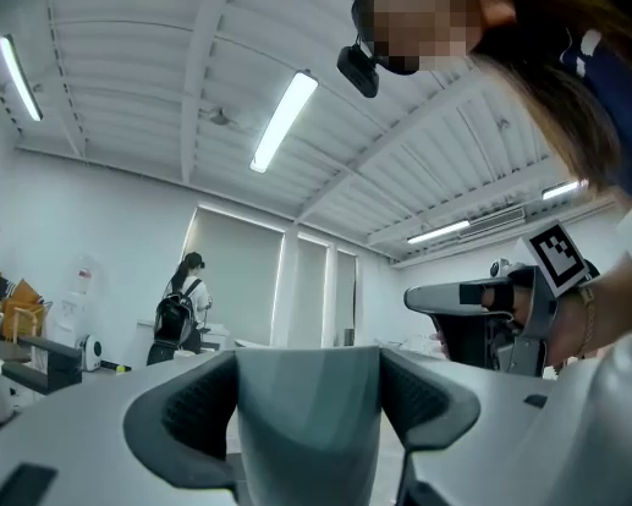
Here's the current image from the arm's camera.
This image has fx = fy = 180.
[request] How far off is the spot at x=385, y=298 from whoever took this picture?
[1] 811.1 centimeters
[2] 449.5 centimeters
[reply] 2
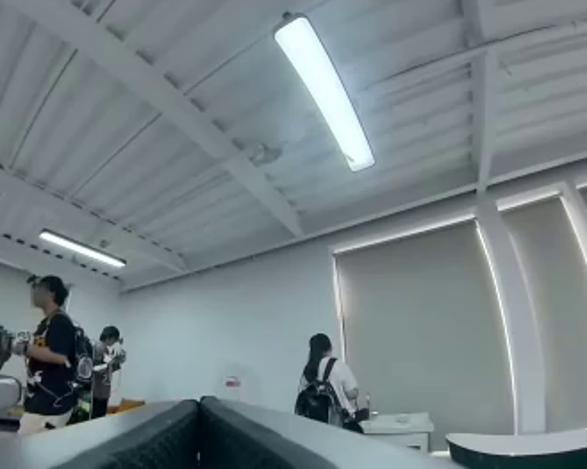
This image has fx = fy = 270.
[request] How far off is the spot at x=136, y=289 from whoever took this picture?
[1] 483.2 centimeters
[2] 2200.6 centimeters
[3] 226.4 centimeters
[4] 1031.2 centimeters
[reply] 1
